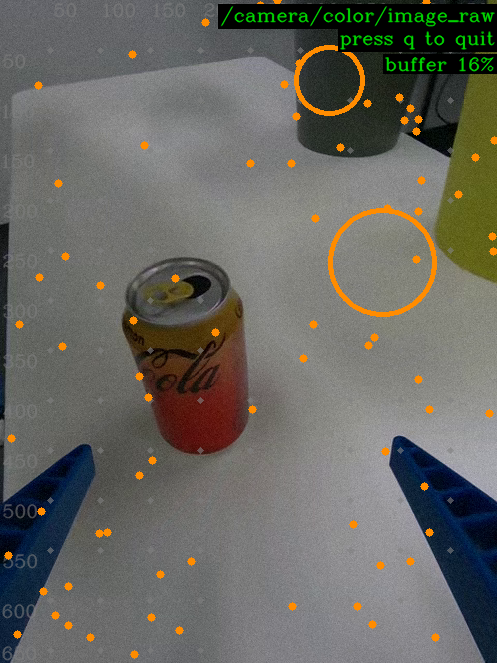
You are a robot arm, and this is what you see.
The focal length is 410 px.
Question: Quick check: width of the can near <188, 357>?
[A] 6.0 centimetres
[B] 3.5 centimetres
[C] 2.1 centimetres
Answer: [A]

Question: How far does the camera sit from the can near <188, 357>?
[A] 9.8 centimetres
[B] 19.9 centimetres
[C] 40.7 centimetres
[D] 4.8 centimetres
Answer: [B]

